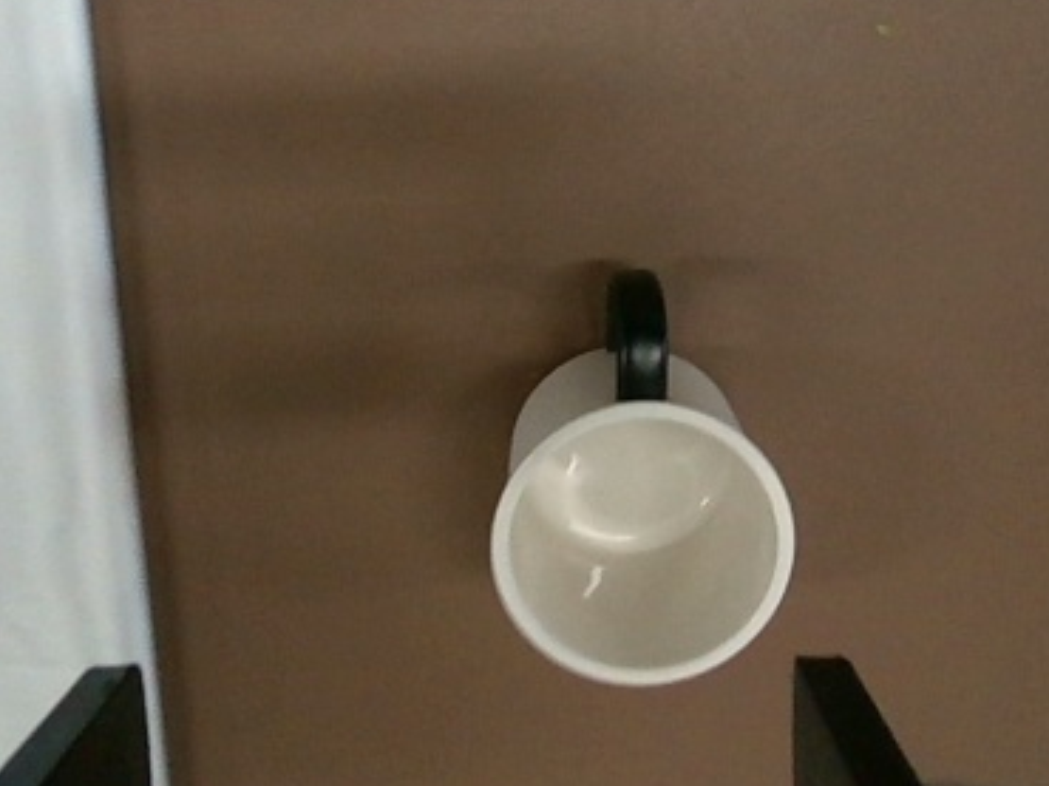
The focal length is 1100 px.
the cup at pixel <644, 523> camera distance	41.9 centimetres
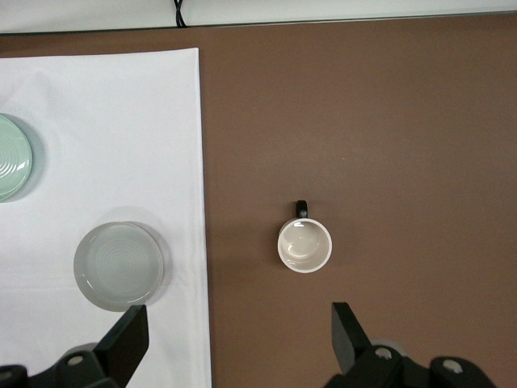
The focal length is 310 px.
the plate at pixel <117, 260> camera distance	63.6 centimetres
